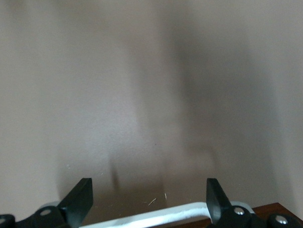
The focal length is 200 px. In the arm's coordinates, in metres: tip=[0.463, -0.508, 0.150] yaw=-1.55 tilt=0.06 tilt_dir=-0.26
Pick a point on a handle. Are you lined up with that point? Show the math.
Handle: at (150, 218)
Going straight down, the gripper lands at: (154, 143)
Offset right in the image ≈ -0.001 m
Offset up in the image ≈ -0.038 m
Image right, in the arm's axes = (cos(yaw), sin(yaw)) = (cos(-1.55), sin(-1.55)) = (0.021, -1.000)
Image up, in the arm's axes = (-sin(yaw), cos(yaw)) = (1.000, 0.021)
Move = offset right * image right + offset up * image up = -0.001 * (0.021, -1.000) + (-0.038) * (1.000, 0.021) = (-0.038, 0.000) m
Goal = tip + move = (0.463, -0.508) + (-0.038, 0.000) = (0.425, -0.508) m
Length of the move = sqrt((-0.038)^2 + 0.000^2) = 0.038 m
Lined up (within 0.02 m)? 0.038 >= 0.02, so no
